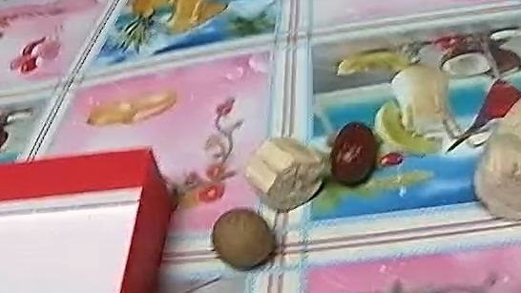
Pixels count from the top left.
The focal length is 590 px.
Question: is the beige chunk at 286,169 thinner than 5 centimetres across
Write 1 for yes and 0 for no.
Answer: 1

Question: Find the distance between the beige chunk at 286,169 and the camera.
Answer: 8.6 inches

